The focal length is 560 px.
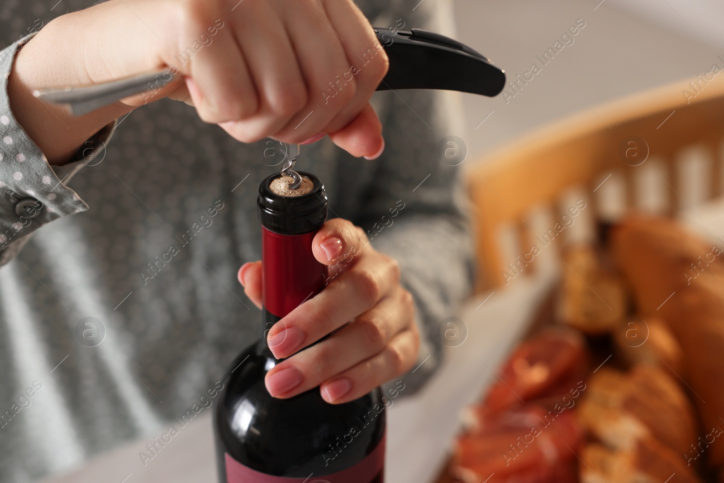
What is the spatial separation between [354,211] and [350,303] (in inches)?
18.8

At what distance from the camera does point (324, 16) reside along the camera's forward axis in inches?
8.9

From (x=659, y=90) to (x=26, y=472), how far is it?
3.60ft

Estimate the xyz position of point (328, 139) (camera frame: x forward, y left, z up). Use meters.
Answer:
(0.69, 0.04, 0.13)

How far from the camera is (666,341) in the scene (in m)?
0.57

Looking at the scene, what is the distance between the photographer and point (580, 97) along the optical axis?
7.31 ft

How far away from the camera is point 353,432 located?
328 millimetres

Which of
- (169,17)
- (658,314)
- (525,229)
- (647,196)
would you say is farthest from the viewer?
(647,196)

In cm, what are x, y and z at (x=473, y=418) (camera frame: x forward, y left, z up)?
(56, -11, -18)

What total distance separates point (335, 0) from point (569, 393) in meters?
0.48

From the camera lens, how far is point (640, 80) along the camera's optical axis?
229 cm

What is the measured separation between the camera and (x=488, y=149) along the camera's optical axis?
2109mm

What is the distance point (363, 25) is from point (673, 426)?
443mm

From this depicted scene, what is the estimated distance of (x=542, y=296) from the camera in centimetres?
73

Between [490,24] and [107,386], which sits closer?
[107,386]

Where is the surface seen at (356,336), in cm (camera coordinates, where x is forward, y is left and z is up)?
(34, 0, -6)

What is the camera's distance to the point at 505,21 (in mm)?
2570

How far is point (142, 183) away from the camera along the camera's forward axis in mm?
617

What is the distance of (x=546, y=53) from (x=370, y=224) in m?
1.79

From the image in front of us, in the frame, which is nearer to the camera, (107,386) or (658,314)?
(658,314)

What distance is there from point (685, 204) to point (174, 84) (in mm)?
1031

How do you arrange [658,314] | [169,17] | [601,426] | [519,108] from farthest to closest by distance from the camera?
[519,108]
[658,314]
[601,426]
[169,17]

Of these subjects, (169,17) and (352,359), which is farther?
(352,359)
